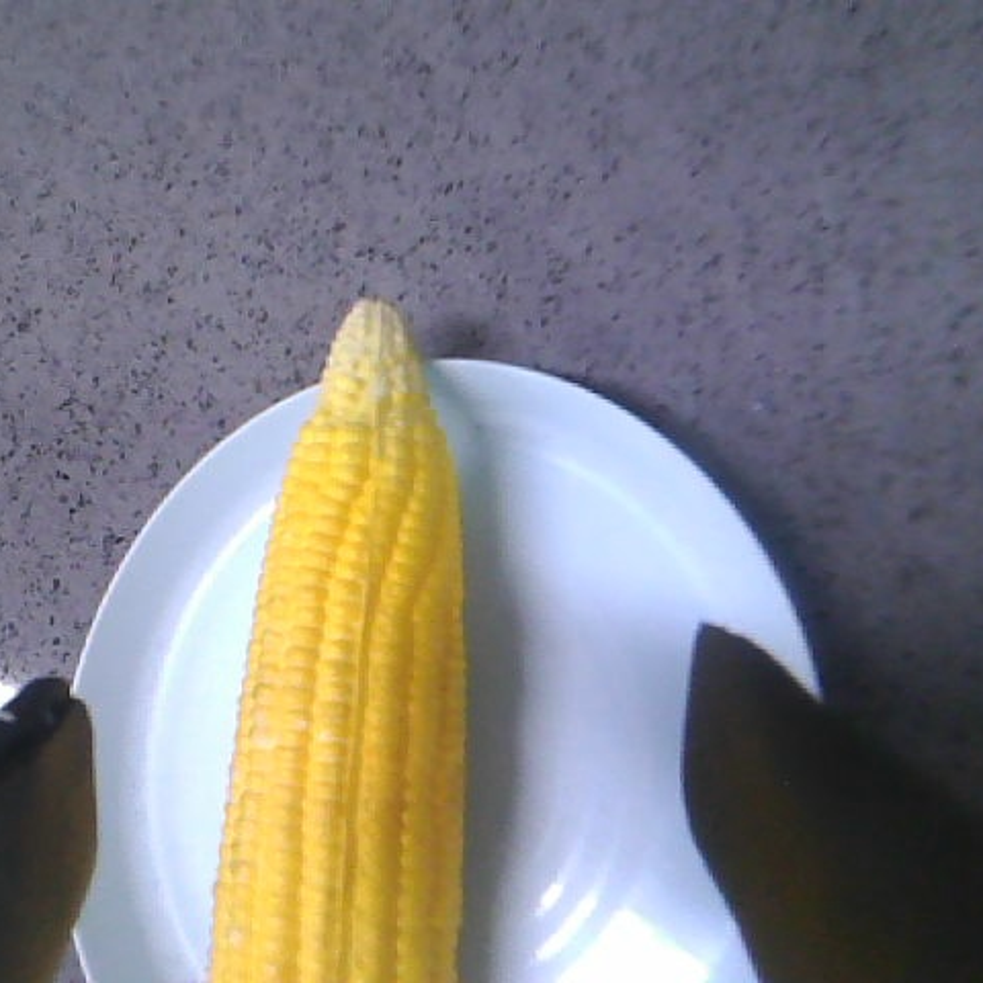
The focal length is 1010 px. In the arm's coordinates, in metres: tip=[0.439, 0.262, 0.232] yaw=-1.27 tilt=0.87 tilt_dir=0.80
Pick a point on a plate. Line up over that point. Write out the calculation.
Plate: at (607, 547)
Spot straight below the gripper: (666, 792)
Error right in the picture: about -0.005 m
Error up in the picture: about 0.050 m
Picture right, in the arm's axes = (cos(yaw), sin(yaw)) = (cos(-1.27), sin(-1.27)) = (0.296, -0.955)
Picture up, in the arm's axes = (-sin(yaw), cos(yaw)) = (0.955, 0.296)
Move = error right * picture right + error up * picture up = -0.005 * (0.296, -0.955) + 0.050 * (0.955, 0.296) = (0.046, 0.020) m
New position = tip + move = (0.439, 0.262) + (0.046, 0.020) = (0.485, 0.282) m
Distance to move = sqrt(0.046^2 + 0.020^2) = 0.050 m
Lined up already (within 0.02 m)? 0.050 >= 0.02, so no
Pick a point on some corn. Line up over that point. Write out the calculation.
Corn: at (343, 838)
Spot straight below the gripper: (666, 792)
Error right in the picture: about -0.051 m
Error up in the picture: about -0.008 m
Picture right, in the arm's axes = (cos(yaw), sin(yaw)) = (cos(-1.27), sin(-1.27)) = (0.296, -0.955)
Picture up, in the arm's axes = (-sin(yaw), cos(yaw)) = (0.955, 0.296)
Move = error right * picture right + error up * picture up = -0.051 * (0.296, -0.955) + (-0.008) * (0.955, 0.296) = (-0.023, 0.046) m
New position = tip + move = (0.439, 0.262) + (-0.023, 0.046) = (0.416, 0.308) m
Distance to move = sqrt((-0.023)^2 + 0.046^2) = 0.051 m
Lined up already (within 0.02 m)? 0.051 >= 0.02, so no
